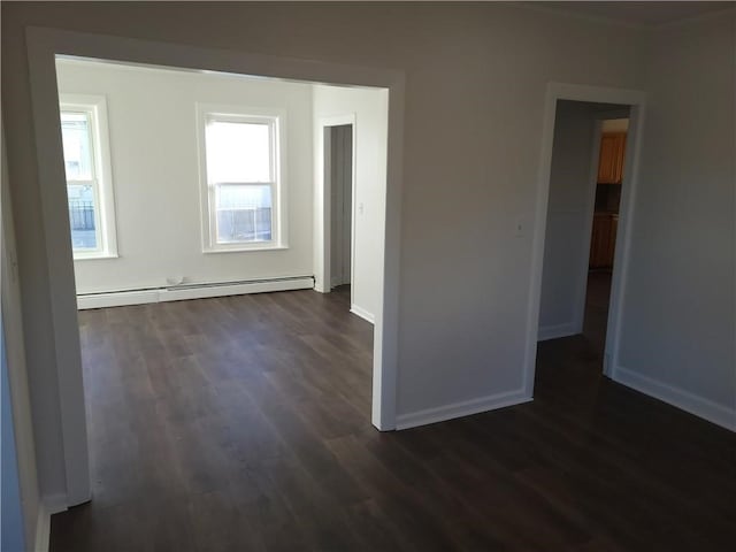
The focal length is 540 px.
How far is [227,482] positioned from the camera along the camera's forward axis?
2727 millimetres

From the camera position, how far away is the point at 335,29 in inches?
107

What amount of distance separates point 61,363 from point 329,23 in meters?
2.04

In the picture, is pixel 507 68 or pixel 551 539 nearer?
pixel 551 539

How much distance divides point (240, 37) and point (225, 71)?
0.57 ft

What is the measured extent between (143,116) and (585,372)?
5007 millimetres

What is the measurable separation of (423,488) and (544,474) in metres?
0.67

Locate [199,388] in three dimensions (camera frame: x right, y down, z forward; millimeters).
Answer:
(-1191, 793, 3814)

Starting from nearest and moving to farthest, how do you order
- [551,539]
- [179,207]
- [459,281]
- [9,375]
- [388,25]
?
[9,375], [551,539], [388,25], [459,281], [179,207]

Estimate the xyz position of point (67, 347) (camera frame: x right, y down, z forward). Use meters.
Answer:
(-1.33, 0.32, 2.38)

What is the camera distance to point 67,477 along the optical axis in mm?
2484

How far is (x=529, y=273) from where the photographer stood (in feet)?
11.7

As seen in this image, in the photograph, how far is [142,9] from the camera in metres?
2.29

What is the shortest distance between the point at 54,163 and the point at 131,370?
7.43 ft

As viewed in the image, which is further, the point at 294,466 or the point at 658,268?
the point at 658,268

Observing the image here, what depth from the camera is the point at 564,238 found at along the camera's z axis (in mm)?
4965

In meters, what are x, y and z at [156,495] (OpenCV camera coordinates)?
(-1.02, 1.06, 2.61)

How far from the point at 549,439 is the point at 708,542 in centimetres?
97

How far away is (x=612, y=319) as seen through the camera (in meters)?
4.10

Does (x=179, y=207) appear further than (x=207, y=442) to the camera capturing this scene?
Yes

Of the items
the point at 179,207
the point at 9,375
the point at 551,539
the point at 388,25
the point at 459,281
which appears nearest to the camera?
the point at 9,375

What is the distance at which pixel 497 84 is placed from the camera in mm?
3191

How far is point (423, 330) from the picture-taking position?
10.8 feet
